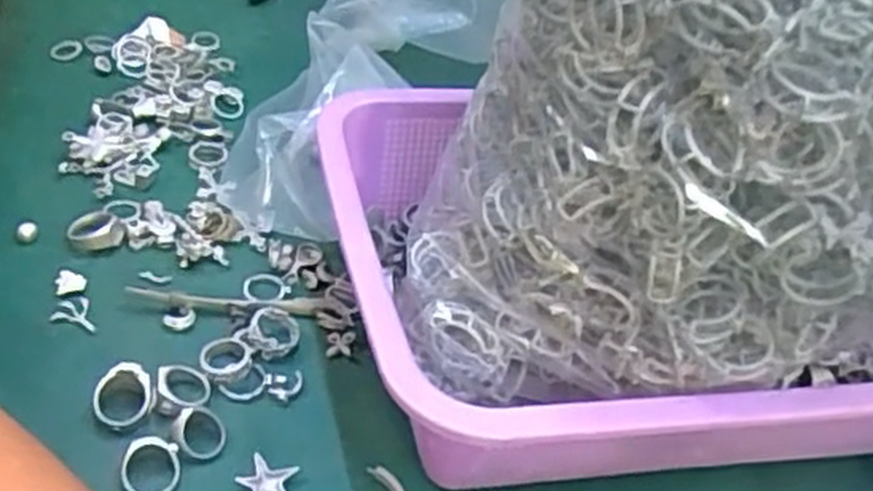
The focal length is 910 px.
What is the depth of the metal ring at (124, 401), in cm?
39.0
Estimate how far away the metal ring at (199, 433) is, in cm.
38.0
